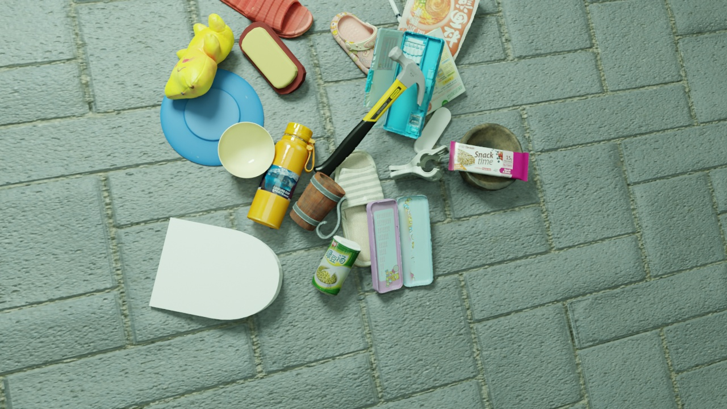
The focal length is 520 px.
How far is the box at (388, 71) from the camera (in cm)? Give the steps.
Edges: (413, 31), (388, 131)
True span parallel to the image plane ≈ 23.1 cm
Span in the image = √((413 − 388)² + (131 − 31)²) = 103 px
Depth = focal length × true span ÷ span in the image = 520 × 23.1 ÷ 103 = 116.6 cm
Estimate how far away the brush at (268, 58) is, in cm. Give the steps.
Edges: (246, 27), (297, 89)
True span parallel to the image plane ≈ 17.9 cm
Span in the image = √((297 − 246)² + (89 − 27)²) = 80 px
Depth = focal length × true span ÷ span in the image = 520 × 17.9 ÷ 80 = 116.3 cm
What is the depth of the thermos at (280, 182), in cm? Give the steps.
Edges: (306, 126), (265, 226)
True span parallel to the image plane ≈ 23.9 cm
Span in the image = √((306 − 265)² + (226 − 126)²) = 108 px
Depth = focal length × true span ÷ span in the image = 520 × 23.9 ÷ 108 = 115.1 cm
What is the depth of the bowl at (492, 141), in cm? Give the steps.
Edges: (490, 123), (490, 190)
True span parallel to the image plane ≈ 16.2 cm
Span in the image = 190 − 123 = 67 px
Depth = focal length × true span ÷ span in the image = 520 × 16.2 ÷ 67 = 125.7 cm
